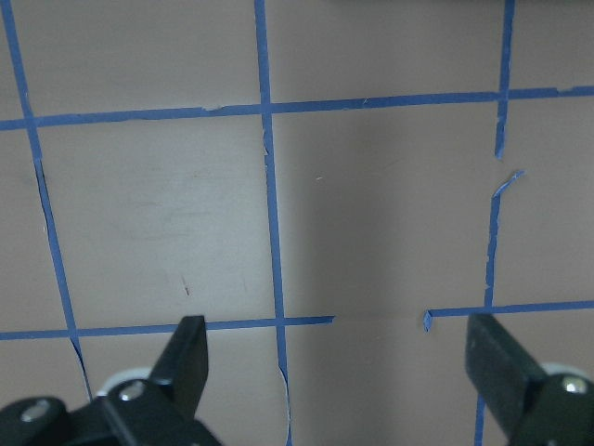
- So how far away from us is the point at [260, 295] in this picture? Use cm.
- 48.6cm
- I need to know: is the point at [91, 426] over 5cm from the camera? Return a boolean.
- true
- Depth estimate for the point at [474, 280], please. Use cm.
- 48.5cm
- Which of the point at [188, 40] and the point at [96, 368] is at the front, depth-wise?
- the point at [188, 40]
